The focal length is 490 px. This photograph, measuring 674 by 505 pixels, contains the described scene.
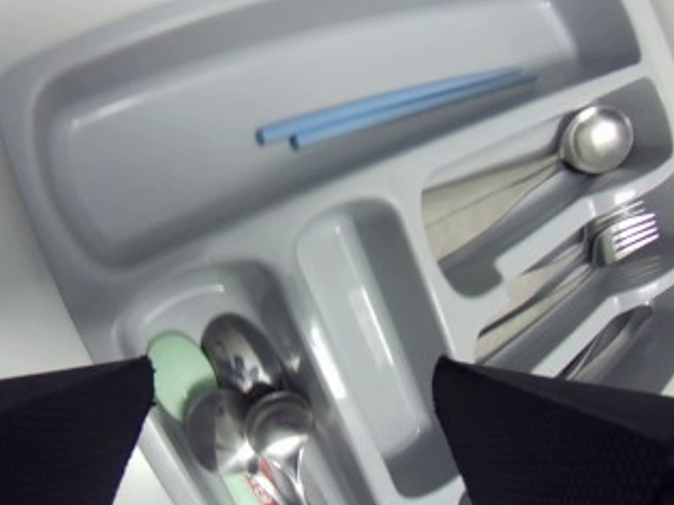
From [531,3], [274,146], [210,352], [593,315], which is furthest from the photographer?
[531,3]

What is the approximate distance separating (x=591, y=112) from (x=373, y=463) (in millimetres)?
250

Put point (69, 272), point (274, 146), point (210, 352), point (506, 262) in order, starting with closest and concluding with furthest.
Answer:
point (69, 272) → point (210, 352) → point (274, 146) → point (506, 262)

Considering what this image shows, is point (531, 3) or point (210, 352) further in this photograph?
point (531, 3)

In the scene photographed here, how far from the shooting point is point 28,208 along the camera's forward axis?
0.439 feet

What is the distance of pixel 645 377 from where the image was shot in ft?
0.888

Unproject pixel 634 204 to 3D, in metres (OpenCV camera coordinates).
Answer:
(0.211, -0.033, 0.297)

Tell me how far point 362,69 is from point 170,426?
18.0 cm

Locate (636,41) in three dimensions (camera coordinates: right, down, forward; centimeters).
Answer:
(20.1, -13.6, 25.5)

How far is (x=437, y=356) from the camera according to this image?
0.192 meters

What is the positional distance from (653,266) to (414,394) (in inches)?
7.71

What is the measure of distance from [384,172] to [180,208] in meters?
0.080

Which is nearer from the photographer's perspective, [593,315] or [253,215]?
[253,215]

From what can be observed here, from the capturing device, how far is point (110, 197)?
0.172m

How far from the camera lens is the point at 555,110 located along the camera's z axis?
0.688 feet

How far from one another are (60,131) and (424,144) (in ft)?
0.461

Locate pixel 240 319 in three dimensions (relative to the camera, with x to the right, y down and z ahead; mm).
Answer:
(-37, 27, 187)

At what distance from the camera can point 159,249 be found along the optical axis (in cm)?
15.6

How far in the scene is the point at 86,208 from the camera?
167 millimetres

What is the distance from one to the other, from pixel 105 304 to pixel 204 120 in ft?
0.288

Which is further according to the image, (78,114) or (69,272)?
(78,114)

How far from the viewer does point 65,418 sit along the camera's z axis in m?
0.070

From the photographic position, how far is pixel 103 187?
0.171 m
